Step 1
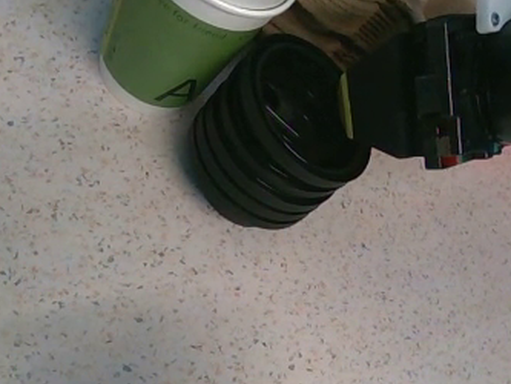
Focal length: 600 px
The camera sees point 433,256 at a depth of 0.44 m.
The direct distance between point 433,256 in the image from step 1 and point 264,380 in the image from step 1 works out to 0.18 m.
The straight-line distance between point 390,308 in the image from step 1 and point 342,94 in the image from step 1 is 0.15 m.
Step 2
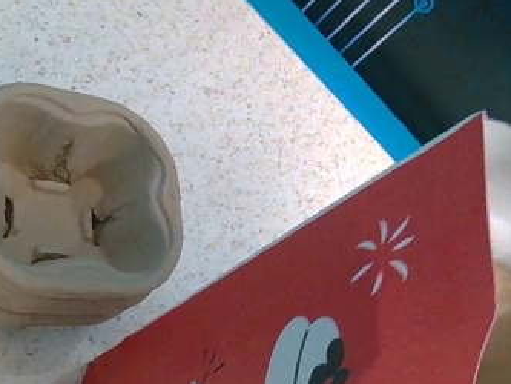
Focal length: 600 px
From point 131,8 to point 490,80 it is 0.33 m.
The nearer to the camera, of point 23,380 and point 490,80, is point 23,380.
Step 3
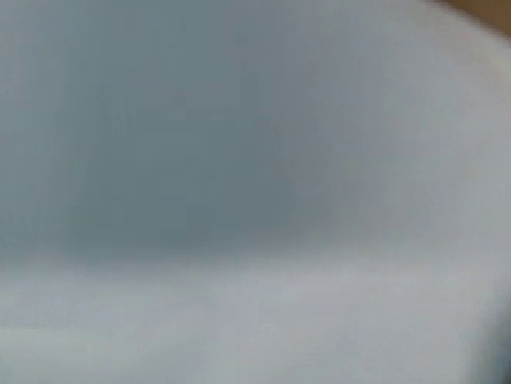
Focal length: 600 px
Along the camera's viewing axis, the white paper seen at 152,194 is 0.16 m out.
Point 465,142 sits 0.16 m from the camera.
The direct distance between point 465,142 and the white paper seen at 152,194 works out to 0.09 m.
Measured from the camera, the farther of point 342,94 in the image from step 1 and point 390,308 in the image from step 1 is point 390,308 in the image from step 1.
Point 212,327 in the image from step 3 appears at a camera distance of 0.15 m.
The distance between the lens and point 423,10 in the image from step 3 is 0.17 m.
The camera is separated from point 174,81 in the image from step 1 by 0.34 m.
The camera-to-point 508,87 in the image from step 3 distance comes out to 0.17 m.
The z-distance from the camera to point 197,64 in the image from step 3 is 0.16 m.
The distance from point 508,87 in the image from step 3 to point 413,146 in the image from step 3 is 0.03 m.
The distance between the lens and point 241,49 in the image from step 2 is 0.53 m.
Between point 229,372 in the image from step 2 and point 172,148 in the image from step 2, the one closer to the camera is point 229,372 in the image from step 2.
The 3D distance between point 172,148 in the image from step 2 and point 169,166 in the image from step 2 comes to 0.12 m.
